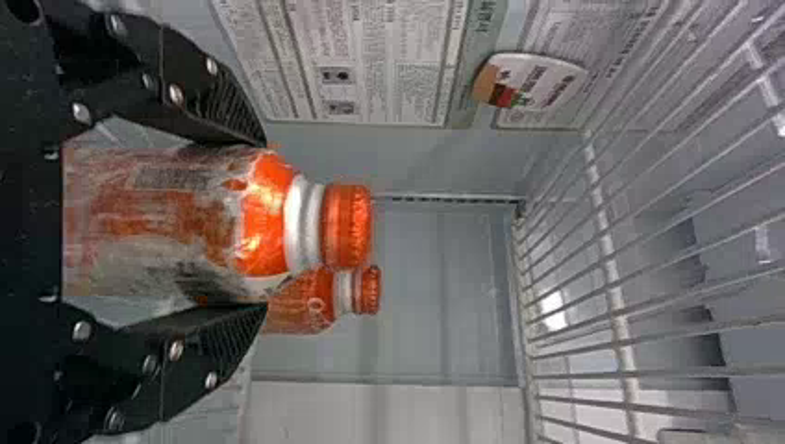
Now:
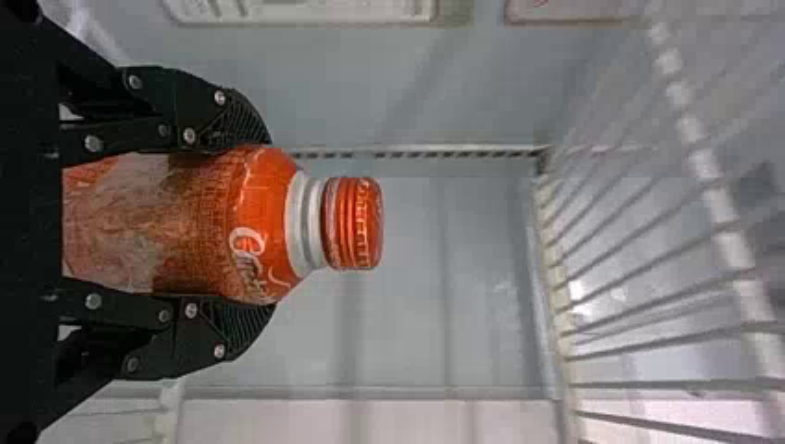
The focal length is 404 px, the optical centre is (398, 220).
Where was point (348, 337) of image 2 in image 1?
[370, 337]
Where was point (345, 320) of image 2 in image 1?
[367, 325]
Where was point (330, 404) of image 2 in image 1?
[357, 386]
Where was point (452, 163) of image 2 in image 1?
[451, 206]
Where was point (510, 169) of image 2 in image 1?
[495, 212]
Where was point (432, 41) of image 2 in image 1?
[442, 136]
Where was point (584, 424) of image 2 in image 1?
[541, 405]
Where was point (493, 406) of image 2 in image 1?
[477, 389]
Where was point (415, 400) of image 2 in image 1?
[420, 385]
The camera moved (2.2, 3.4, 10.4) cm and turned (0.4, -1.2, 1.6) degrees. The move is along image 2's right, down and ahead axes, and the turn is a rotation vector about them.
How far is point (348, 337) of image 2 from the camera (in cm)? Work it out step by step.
Same point in image 1: (370, 337)
Lens distortion: small
Corrected for the turn = (370, 337) rotated by (-0.4, 1.2, -1.6) degrees = (382, 341)
Parallax in x = 382 - 348 = 34 px
Pixels from centre = 382 - 398 = -16 px
Depth = (focal length * move right - pixels from centre * move ahead) / parallax = (404 * 2.2 - (-16) * 10.4) / 34 = (888.8 - (-166.4)) / 34 = 1055.2 / 34 = 31.0 cm
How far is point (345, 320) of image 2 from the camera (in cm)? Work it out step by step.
Same point in image 1: (367, 325)
Lens distortion: small
Corrected for the turn = (367, 325) rotated by (-0.4, 1.2, -1.6) degrees = (378, 329)
Parallax in x = 378 - 345 = 33 px
Pixels from centre = 378 - 398 = -20 px
Depth = (focal length * move right - pixels from centre * move ahead) / parallax = (404 * 2.2 - (-20) * 10.4) / 33 = (888.8 - (-208)) / 33 = 1096.8 / 33 = 33.2 cm
